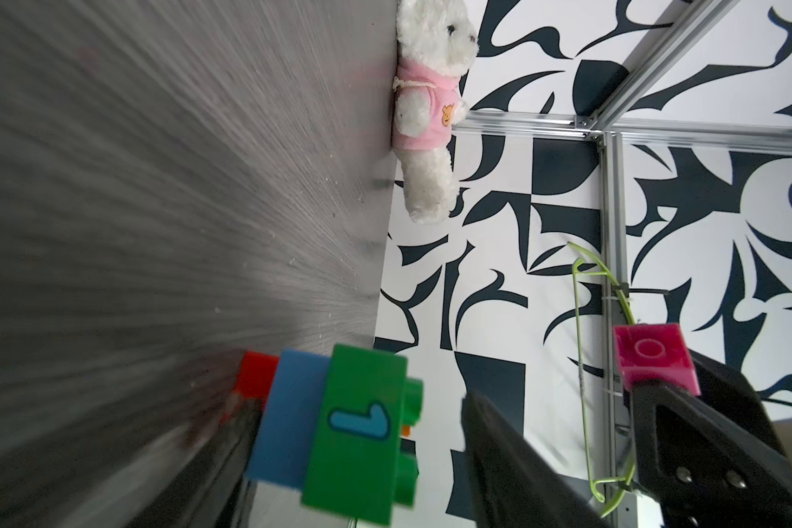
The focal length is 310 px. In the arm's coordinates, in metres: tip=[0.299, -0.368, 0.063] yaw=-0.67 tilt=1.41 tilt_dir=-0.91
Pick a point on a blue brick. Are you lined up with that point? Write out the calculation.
Blue brick: pixel (281, 449)
Where the gripper would land, going straight down: (223, 392)
Error right in the image ≈ -0.014 m (measured parallel to the ground, though from here the point appears right of the landing spot)
Error up in the image ≈ 0.010 m (measured parallel to the ground, though from here the point appears below the landing spot)
Image right, in the arm's axes = (cos(yaw), sin(yaw)) = (cos(-0.67), sin(-0.67)) = (0.784, -0.621)
Image up, in the arm's axes = (-sin(yaw), cos(yaw)) = (0.621, 0.784)
Move = error right * image right + error up * image up = -0.014 * (0.784, -0.621) + 0.010 * (0.621, 0.784) = (-0.005, 0.017) m
Target = tip + move = (0.299, -0.368) + (-0.005, 0.017) = (0.294, -0.351) m
Distance to move = sqrt((-0.005)^2 + 0.017^2) = 0.018 m
Lined up (within 0.02 m)? 0.018 < 0.02, so yes
